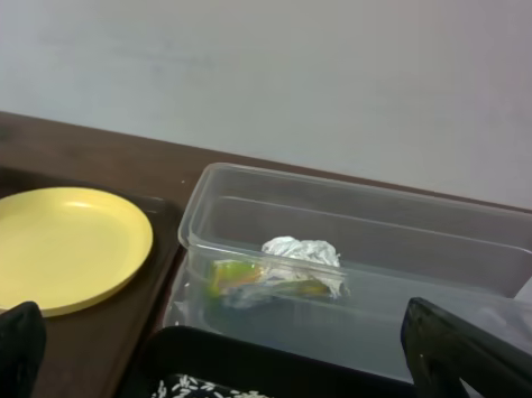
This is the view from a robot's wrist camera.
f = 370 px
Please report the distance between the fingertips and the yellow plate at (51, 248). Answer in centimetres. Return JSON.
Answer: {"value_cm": 31.1}
